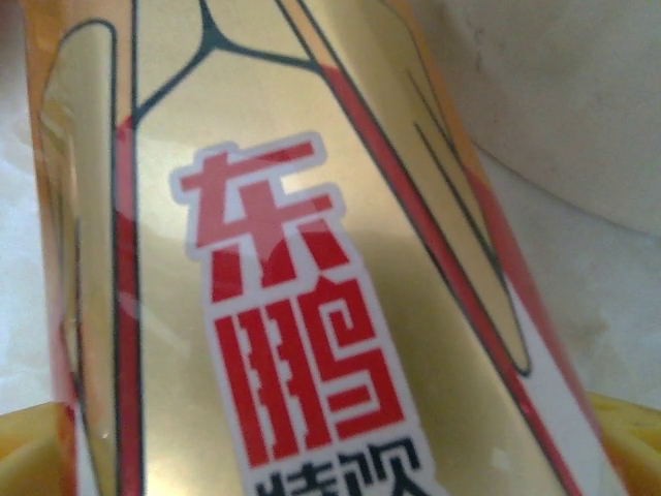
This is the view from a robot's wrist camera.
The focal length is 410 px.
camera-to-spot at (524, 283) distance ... 0.104 metres
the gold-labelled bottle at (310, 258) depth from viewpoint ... 0.038 metres
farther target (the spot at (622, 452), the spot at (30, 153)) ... the spot at (30, 153)
